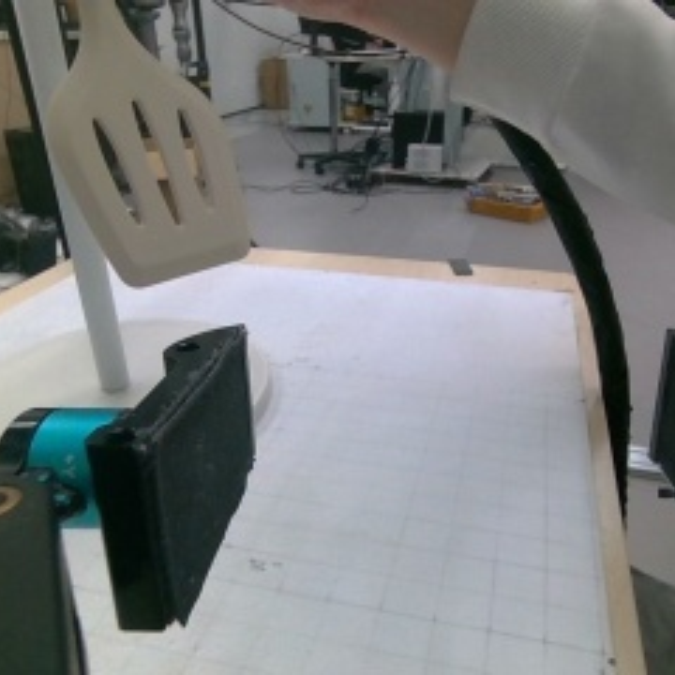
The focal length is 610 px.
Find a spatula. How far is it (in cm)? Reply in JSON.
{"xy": [167, 223], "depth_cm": 26.7}
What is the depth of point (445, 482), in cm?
34.6
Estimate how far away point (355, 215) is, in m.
3.066
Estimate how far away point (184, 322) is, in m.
0.503
